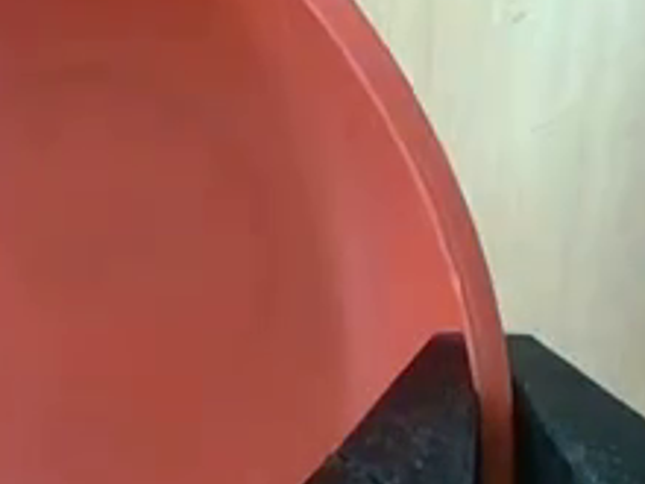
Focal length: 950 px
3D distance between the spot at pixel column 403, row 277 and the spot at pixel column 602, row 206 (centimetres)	11.0
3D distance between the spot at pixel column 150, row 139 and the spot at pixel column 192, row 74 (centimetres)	1.2
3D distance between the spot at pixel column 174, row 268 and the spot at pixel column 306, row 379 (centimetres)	2.3
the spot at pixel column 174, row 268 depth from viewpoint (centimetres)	12.8
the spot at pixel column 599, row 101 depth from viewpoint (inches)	8.1
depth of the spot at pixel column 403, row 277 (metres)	0.108
